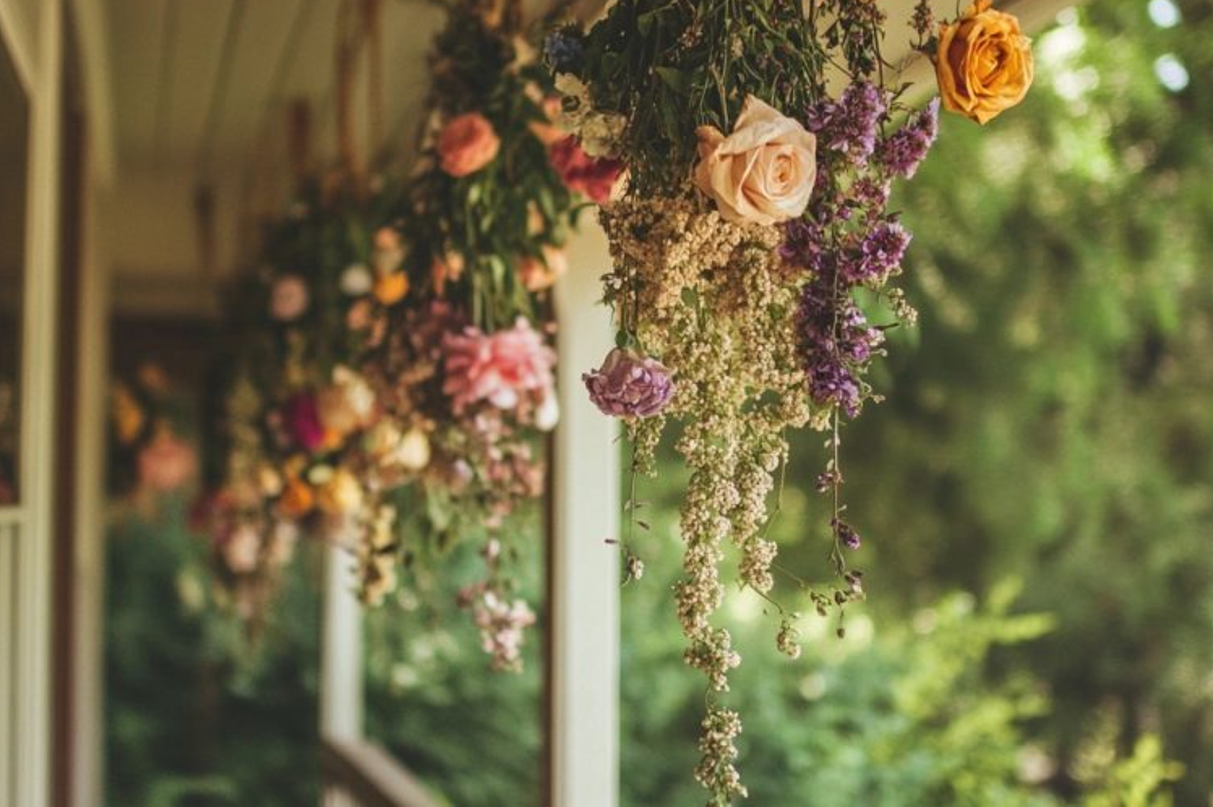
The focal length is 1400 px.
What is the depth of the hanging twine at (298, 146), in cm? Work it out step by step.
Edges: (297, 97), (300, 184)
Real size ≈ 20.1 cm
Size in the image = √((300 − 297)² + (184 − 97)²) = 87 px
Distance from the camera = focal length × real size ÷ size in the image = 1400 × 20.1 ÷ 87 = 323.4 cm
